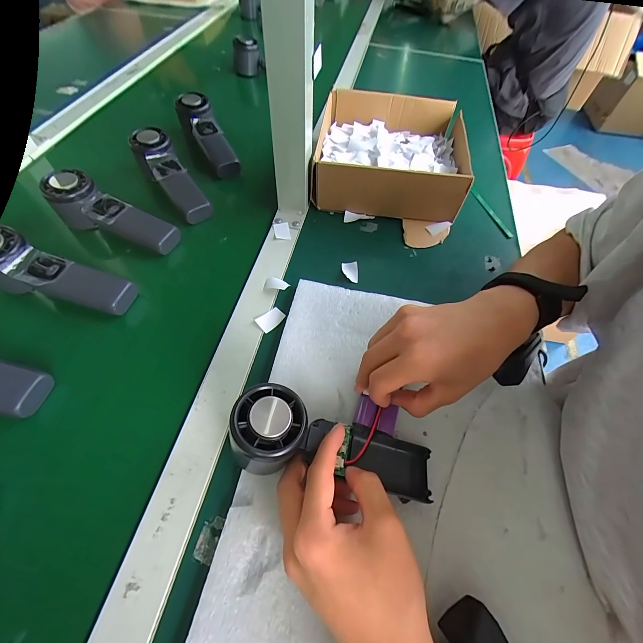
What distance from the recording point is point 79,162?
0.51 meters

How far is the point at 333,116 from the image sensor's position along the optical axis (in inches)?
20.05

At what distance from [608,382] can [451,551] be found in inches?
6.70

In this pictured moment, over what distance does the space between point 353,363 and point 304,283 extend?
111 millimetres

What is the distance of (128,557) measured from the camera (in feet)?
0.76

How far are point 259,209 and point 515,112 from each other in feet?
3.93

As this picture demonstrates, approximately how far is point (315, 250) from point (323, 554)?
322 millimetres

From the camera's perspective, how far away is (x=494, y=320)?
22.7 cm

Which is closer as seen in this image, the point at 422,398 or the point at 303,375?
the point at 422,398

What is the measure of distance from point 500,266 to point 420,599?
1.206 feet

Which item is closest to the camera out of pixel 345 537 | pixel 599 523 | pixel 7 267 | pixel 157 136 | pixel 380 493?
pixel 345 537

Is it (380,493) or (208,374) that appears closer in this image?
(380,493)

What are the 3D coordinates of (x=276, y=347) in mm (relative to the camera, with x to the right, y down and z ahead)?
(-46, 26, 318)

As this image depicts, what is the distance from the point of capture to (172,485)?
0.26 meters

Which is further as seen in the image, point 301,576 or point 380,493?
point 380,493

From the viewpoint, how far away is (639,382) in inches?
8.17

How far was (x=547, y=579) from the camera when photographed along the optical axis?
22.6 centimetres

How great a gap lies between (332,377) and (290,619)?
0.578 ft

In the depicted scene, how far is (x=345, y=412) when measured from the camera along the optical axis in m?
0.29

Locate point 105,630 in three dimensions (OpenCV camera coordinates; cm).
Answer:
(-14.6, 20.8, 20.9)

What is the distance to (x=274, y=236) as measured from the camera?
412 millimetres

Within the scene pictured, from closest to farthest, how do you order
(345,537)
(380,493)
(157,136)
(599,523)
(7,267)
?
(345,537) < (380,493) < (599,523) < (7,267) < (157,136)

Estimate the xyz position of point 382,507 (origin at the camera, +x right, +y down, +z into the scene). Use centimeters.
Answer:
(3.9, 11.8, 19.6)
